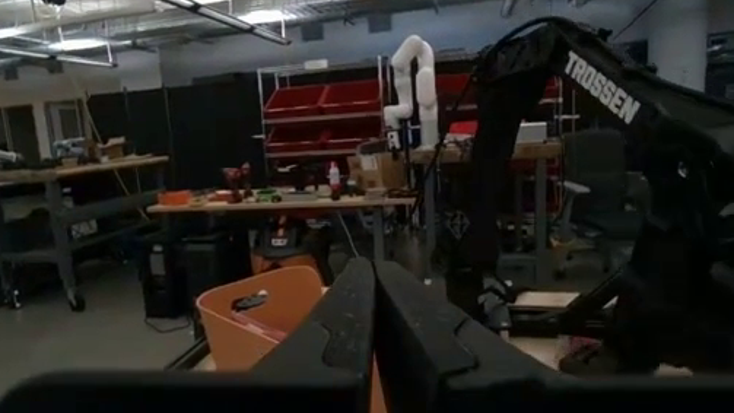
Input: Which lies at a shorter distance from the camera: pixel (x=302, y=187) or pixel (x=406, y=78)?
Output: pixel (x=406, y=78)
Input: Please tell me the depth of pixel (x=607, y=10) as seen from the camera.
Output: 469 cm
Input: depth from camera for pixel (x=209, y=332)
Output: 54 cm
Input: Depth estimate for pixel (x=558, y=66), please.
Output: 47 cm
